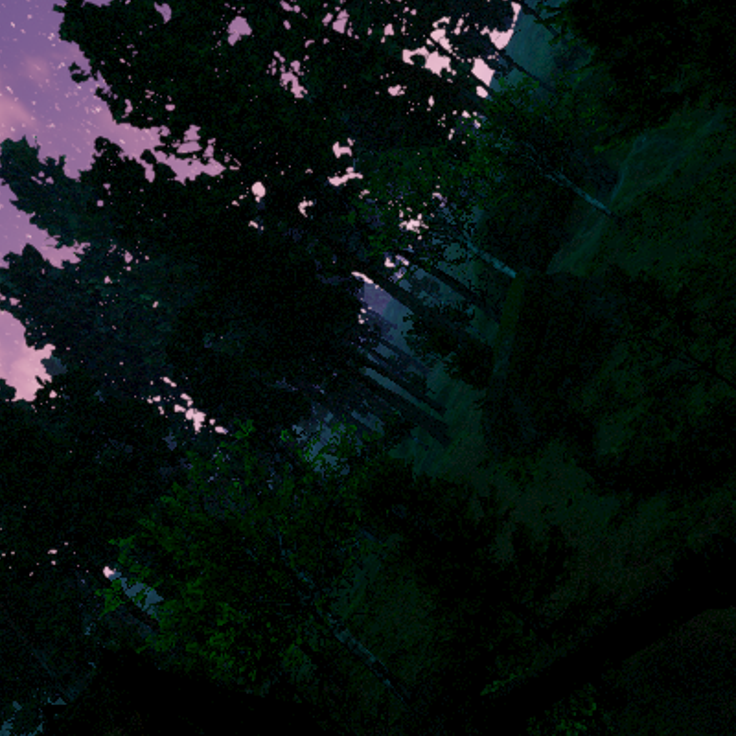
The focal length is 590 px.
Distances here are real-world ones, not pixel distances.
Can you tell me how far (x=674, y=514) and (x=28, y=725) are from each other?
177 ft

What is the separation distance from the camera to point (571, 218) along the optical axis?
180 ft

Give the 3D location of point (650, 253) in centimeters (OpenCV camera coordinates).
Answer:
(1307, -537, 2681)

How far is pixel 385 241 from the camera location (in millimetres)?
46121

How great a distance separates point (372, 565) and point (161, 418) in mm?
20759

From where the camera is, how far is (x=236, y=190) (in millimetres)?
46099

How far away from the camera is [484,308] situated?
168 feet

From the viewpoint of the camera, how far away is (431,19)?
2275 inches

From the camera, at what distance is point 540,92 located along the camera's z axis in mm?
75490

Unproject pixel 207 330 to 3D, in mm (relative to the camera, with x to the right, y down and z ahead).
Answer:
(-13241, -3222, 48422)

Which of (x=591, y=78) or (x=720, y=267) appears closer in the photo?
(x=720, y=267)

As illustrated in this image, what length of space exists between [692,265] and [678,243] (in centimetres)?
206

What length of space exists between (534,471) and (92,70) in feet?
155

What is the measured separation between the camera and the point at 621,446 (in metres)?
19.0

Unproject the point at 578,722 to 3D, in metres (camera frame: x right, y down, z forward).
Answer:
(2.34, 3.90, 6.86)

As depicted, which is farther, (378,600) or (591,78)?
(591,78)

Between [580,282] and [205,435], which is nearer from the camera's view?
[580,282]

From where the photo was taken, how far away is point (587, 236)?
4644cm

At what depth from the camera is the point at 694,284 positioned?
73.9 feet

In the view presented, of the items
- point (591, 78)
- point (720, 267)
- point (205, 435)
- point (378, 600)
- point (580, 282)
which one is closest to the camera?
point (720, 267)

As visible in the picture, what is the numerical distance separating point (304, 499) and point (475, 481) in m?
15.0

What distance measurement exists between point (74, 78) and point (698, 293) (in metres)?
46.5

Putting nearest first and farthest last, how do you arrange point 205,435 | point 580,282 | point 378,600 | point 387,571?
1. point 580,282
2. point 378,600
3. point 387,571
4. point 205,435
